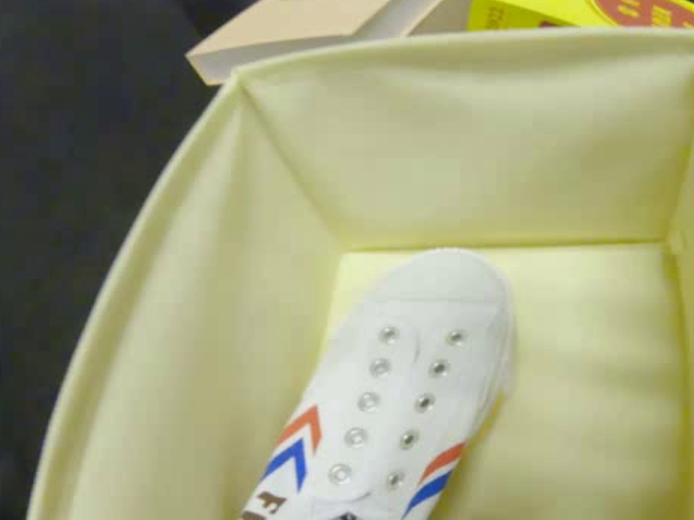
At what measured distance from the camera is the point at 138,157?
71.7cm

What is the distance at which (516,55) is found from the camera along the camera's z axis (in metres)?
0.151

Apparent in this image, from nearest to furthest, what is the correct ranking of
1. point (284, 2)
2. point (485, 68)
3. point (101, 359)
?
point (101, 359) < point (485, 68) < point (284, 2)

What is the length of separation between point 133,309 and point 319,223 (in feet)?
0.411

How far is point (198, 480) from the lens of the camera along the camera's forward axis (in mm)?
159

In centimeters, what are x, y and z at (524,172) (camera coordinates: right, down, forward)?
(7.6, -4.6, 20.2)

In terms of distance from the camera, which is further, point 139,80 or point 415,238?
point 139,80

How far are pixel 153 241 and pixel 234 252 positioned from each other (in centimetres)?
4.1

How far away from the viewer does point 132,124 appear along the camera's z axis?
2.273 ft

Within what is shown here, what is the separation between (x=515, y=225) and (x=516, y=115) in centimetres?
7.9

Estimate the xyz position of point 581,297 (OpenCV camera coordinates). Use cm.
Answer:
(11.8, 1.9, 22.6)

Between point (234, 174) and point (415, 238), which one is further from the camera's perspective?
point (415, 238)

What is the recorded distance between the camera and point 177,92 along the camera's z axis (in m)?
0.733

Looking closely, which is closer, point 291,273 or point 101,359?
point 101,359

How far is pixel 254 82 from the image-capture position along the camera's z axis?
0.634 ft

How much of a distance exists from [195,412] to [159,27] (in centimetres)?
75.1

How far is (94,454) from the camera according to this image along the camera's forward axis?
12.2 cm

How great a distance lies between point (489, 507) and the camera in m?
0.175

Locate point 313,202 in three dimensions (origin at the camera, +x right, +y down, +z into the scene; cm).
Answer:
(-1.8, -3.4, 24.6)

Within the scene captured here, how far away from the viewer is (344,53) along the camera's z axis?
0.564ft

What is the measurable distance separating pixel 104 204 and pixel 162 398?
646 millimetres

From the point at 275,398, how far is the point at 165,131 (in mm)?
674

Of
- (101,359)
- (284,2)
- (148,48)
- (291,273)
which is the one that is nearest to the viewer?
(101,359)
